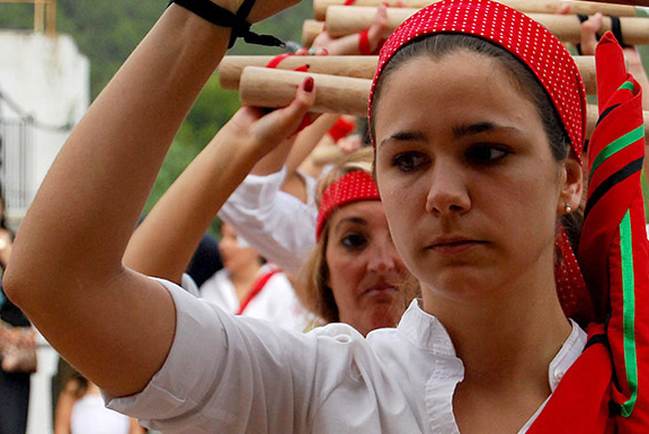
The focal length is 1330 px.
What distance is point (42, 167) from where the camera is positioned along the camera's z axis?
25.8 meters

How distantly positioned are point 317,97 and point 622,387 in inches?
40.4

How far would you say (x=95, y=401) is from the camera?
7.53 m

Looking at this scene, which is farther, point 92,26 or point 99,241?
point 92,26

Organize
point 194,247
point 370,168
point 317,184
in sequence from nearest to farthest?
1. point 194,247
2. point 370,168
3. point 317,184

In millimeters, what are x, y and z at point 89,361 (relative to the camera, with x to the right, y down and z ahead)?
(-274, 168, 1567)

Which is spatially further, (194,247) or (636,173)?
(194,247)

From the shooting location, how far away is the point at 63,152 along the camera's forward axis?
157 centimetres

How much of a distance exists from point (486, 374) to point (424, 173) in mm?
286

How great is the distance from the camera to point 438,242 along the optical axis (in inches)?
64.1

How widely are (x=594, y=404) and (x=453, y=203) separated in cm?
31

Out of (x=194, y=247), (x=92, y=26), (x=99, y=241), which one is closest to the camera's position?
(x=99, y=241)

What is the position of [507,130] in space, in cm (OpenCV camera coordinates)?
(22, -11, 162)

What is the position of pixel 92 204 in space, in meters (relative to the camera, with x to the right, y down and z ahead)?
(-0.27, -0.01, 1.55)

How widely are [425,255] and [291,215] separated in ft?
6.27

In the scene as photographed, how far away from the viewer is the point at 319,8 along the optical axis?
3174 millimetres

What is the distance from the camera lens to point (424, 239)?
1633 millimetres

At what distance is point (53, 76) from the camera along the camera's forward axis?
27.4 m

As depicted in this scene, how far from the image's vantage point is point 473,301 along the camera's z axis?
5.50 feet

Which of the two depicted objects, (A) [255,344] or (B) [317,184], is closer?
(A) [255,344]

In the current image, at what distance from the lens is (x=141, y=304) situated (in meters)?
1.59

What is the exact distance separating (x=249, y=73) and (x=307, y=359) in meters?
0.93

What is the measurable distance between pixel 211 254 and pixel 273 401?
21.6 ft
